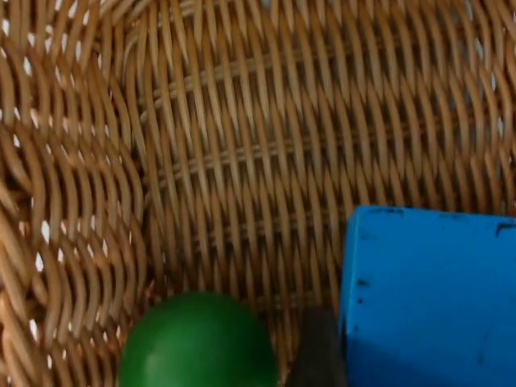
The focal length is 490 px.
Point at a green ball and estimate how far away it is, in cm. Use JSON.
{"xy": [199, 339], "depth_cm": 12.0}
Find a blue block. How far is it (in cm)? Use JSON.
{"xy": [427, 320], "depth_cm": 10.5}
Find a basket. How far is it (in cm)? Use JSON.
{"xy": [192, 145], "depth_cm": 16.6}
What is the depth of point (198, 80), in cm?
16.8
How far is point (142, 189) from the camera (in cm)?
16.6
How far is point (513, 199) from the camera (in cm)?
16.8
